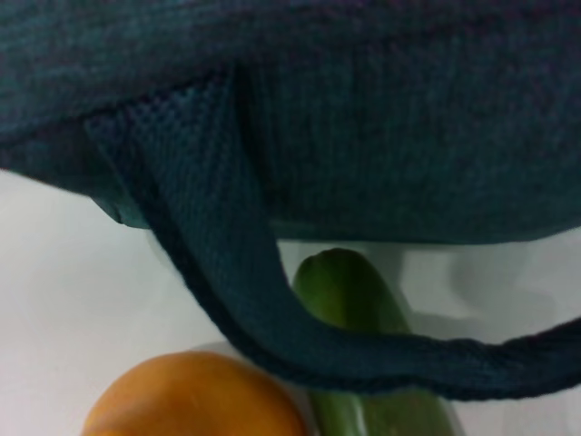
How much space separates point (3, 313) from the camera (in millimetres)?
261

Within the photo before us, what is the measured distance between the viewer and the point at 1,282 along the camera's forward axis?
265 millimetres

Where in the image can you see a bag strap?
(237, 301)
